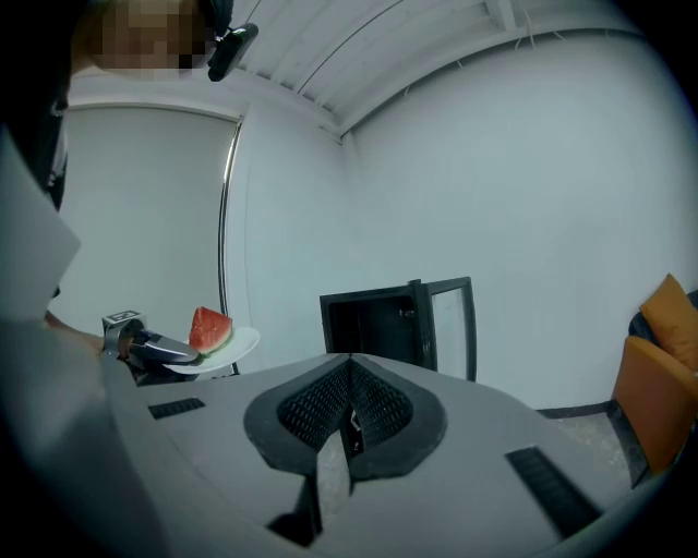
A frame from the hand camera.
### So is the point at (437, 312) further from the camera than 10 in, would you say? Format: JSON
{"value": true}

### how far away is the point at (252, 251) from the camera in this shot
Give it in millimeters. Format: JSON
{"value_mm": 808}

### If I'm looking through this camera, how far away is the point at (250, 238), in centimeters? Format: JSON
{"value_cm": 80.8}

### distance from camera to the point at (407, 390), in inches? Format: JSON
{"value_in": 2.5}

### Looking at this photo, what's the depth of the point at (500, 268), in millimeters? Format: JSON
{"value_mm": 757}

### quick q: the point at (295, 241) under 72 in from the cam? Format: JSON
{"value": true}

